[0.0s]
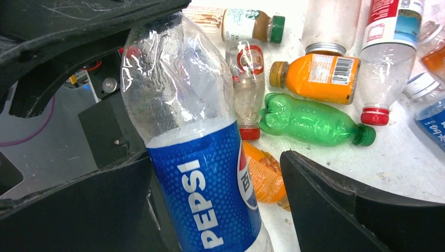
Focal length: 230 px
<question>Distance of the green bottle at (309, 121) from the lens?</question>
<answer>Relative to the camera, the green bottle at (309, 121) sits at a depth of 30.4 centimeters.</answer>
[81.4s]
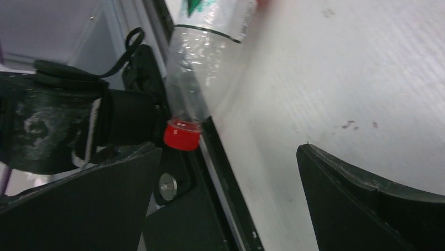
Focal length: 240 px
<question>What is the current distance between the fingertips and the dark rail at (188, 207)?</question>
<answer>Distance from the claw tips to the dark rail at (188, 207) is estimated at 13.7 centimeters.</answer>
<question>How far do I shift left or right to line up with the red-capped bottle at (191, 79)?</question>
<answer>Seen from the wrist camera, the red-capped bottle at (191, 79) is offset from the fingertips by 3.1 centimeters to the left.</answer>
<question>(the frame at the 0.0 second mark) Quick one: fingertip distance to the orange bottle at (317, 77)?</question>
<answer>From the fingertips, the distance to the orange bottle at (317, 77) comes to 21.4 centimeters.</answer>
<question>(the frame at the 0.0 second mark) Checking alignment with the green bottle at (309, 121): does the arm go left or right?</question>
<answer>The side of the gripper that the green bottle at (309, 121) is on is the right.</answer>
